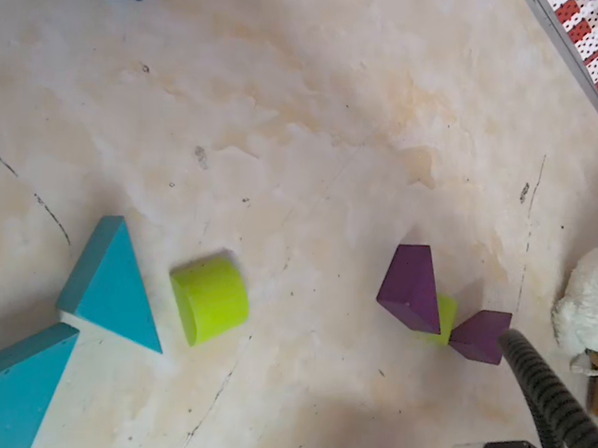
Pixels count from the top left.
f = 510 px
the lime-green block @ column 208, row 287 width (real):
3 centimeters
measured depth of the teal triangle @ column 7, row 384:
18 centimeters
